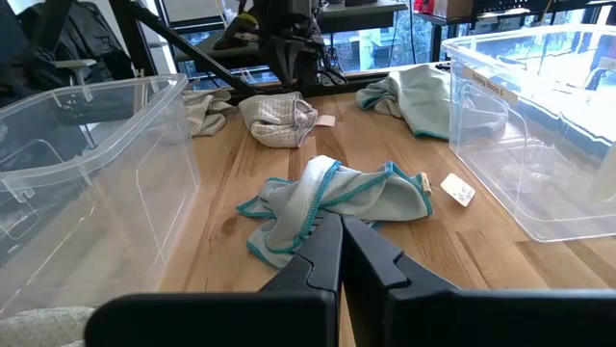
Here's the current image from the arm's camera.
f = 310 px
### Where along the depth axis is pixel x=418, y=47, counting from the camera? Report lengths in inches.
114.9 in

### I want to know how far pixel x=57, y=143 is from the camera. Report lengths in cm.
38.3 cm

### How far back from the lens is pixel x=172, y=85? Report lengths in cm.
34.5 cm

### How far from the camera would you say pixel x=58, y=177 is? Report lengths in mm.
195 mm

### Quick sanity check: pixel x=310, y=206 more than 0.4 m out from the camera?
nope

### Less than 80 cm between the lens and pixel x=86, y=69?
nope

